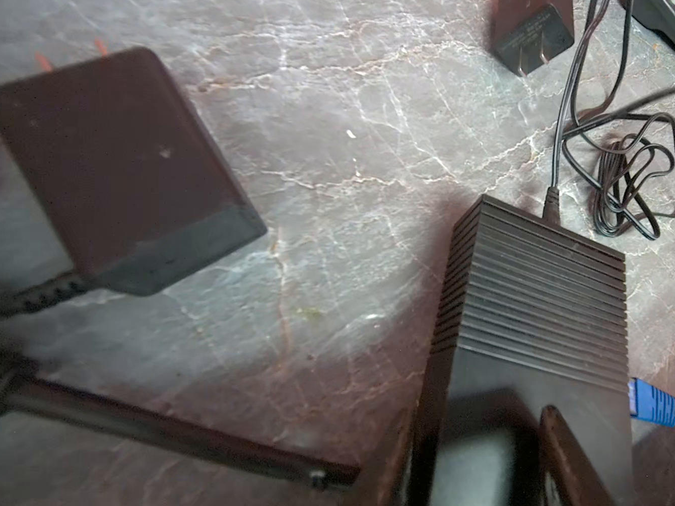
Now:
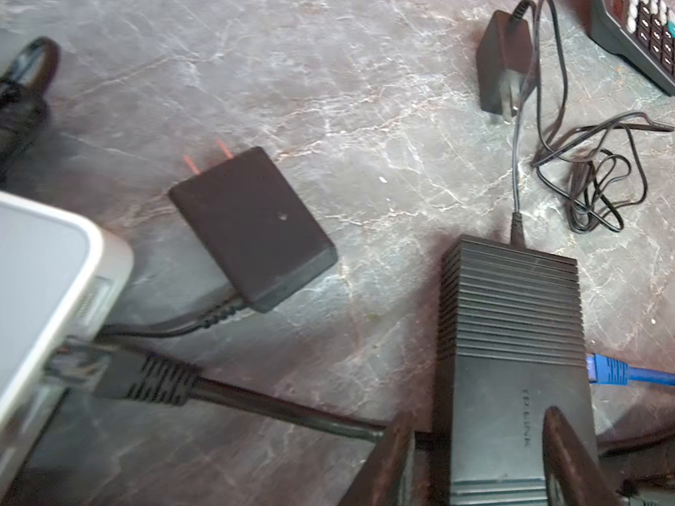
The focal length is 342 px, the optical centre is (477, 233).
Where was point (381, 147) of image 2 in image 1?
[353, 94]
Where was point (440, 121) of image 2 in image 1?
[435, 73]
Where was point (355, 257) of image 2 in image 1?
[298, 230]
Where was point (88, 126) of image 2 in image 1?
out of view
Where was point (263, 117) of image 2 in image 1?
[193, 33]
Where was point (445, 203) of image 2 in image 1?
[432, 174]
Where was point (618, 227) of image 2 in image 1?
[652, 232]
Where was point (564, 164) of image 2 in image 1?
[589, 149]
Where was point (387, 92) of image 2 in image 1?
[370, 29]
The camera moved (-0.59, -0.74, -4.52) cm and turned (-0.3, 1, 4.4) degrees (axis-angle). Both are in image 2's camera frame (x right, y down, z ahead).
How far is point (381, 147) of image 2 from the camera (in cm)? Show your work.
Same point in image 1: (353, 94)
Lens distortion: small, but non-square pixels can throw off triangulation
Depth: about 18.8 cm
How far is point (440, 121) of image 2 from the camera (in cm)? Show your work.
Same point in image 1: (435, 73)
Lens distortion: small, but non-square pixels can throw off triangulation
Depth: about 21.1 cm
